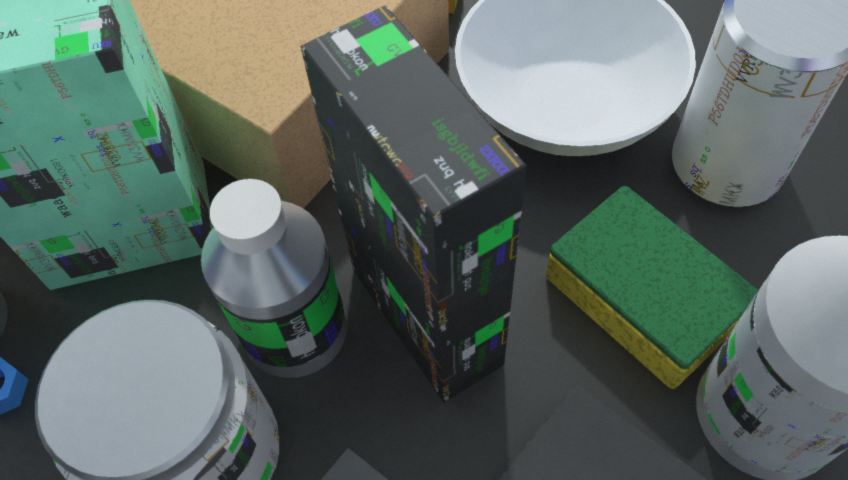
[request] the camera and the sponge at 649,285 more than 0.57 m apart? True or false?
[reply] False
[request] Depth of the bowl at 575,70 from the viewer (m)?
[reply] The bowl at 575,70 sits about 0.53 m away.
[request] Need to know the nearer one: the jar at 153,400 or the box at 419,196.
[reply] the box
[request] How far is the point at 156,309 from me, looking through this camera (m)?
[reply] 0.35 m, roughly.
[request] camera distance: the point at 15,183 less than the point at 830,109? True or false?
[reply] True
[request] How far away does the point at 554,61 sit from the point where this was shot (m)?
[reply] 0.54 m or so.
